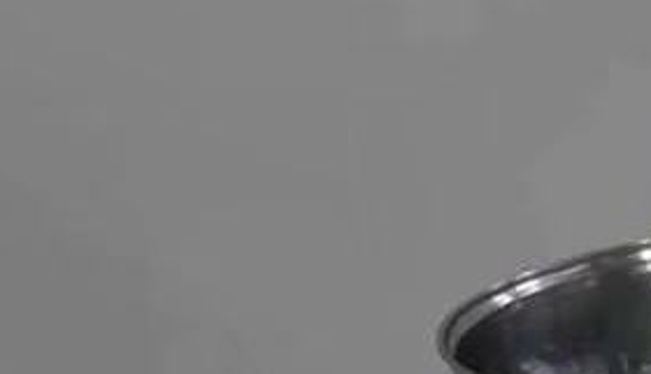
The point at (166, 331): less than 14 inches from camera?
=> No.
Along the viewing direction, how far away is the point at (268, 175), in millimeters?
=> 602 millimeters.
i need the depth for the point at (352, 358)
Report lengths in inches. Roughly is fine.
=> Around 25 inches.
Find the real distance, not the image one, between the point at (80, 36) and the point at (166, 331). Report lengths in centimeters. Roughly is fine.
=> About 24 centimeters, straight-line.
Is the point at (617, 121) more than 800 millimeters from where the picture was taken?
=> No.
